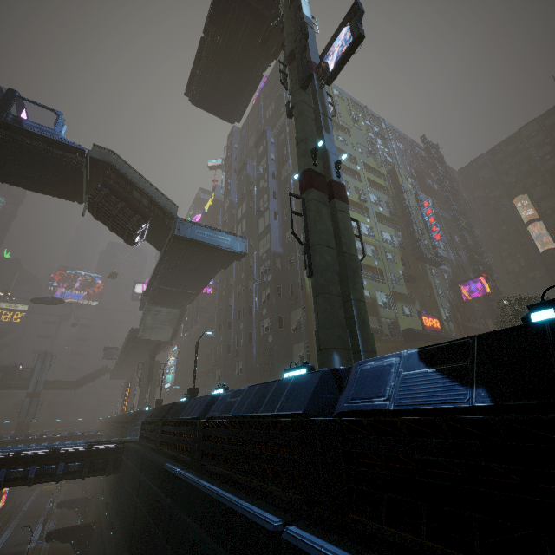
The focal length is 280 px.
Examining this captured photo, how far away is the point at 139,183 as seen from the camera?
2072 centimetres

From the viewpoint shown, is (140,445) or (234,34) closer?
(140,445)

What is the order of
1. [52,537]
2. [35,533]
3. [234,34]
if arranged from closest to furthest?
[234,34], [52,537], [35,533]

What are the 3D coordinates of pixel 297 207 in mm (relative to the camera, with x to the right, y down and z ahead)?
(2064, -7071, 28109)

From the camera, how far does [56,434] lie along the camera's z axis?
3834 centimetres

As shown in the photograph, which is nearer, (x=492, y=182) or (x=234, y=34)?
(x=234, y=34)

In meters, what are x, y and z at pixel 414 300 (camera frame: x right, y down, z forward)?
(17.57, 2.94, 35.47)

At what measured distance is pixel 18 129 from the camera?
17.3 meters

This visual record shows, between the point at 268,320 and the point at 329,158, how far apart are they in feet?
54.6

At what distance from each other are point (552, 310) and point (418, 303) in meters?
35.4

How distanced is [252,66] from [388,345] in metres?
29.4

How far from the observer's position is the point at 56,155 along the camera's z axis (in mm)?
18484

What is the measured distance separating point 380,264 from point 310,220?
24112mm

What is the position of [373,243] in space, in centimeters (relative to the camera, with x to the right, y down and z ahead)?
(1134, -405, 3284)

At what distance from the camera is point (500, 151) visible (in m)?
58.1

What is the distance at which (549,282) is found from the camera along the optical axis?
4641 centimetres

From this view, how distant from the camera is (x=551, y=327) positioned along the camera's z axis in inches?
104

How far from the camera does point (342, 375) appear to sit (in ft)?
16.6

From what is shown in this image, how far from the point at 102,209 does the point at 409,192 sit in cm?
3888

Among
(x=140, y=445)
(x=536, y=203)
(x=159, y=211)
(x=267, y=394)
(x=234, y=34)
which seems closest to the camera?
(x=267, y=394)

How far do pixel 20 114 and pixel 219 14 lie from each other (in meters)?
16.7

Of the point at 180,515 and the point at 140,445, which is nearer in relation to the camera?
the point at 180,515

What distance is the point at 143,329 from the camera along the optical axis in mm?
37562
